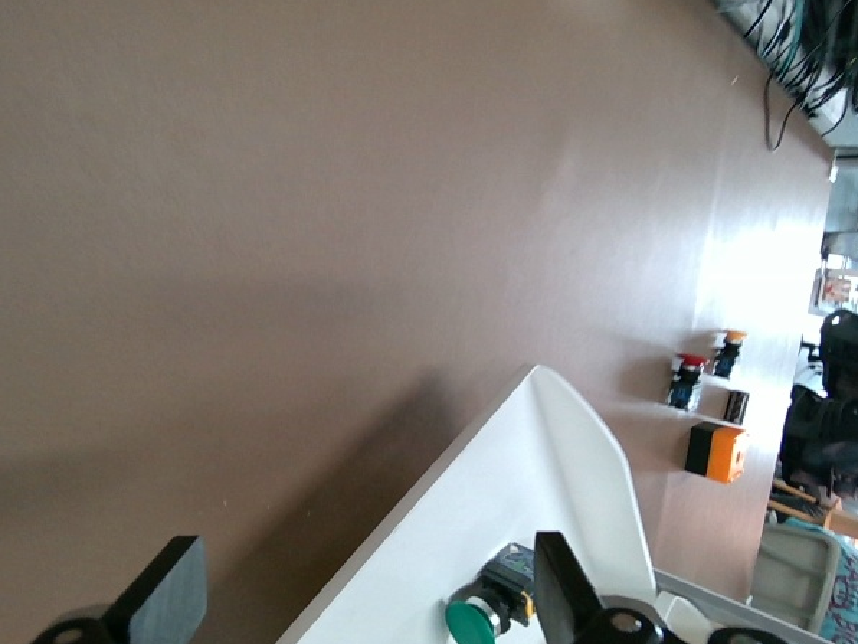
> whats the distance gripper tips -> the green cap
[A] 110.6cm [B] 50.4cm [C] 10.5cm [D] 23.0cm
[D]
